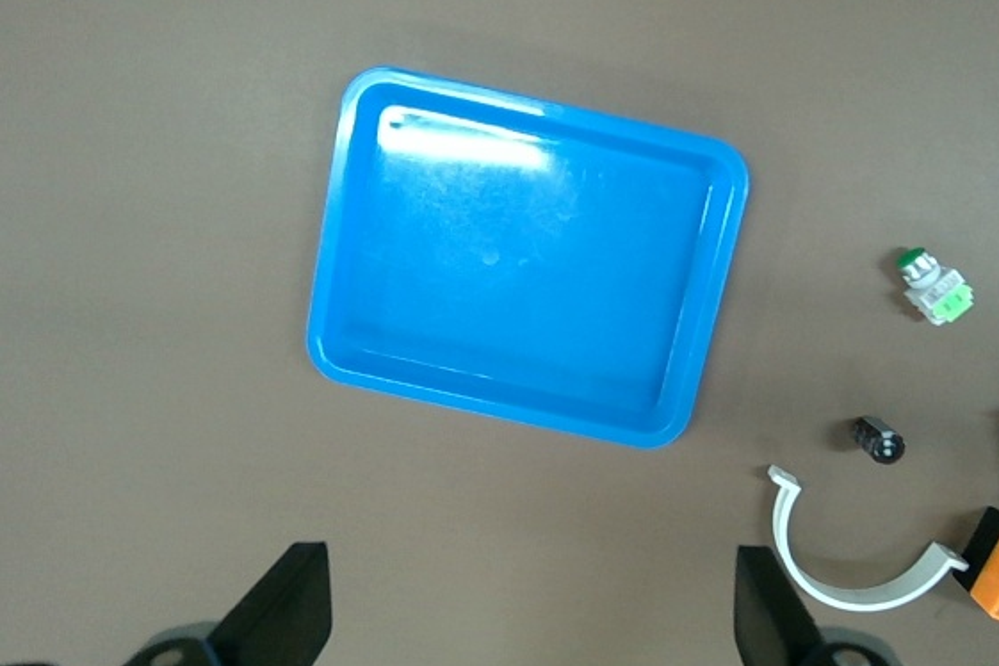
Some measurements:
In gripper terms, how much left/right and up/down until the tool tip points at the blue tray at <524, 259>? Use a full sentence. In the wrist camera view, aligning the jaws with the blue tray at <524, 259> takes a move of 34 mm left and 80 mm up.
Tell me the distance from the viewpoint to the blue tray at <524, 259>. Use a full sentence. The depth of the blue tray at <524, 259> is 595 mm.
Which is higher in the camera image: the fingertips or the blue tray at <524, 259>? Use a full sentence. The blue tray at <524, 259> is higher in the camera image.
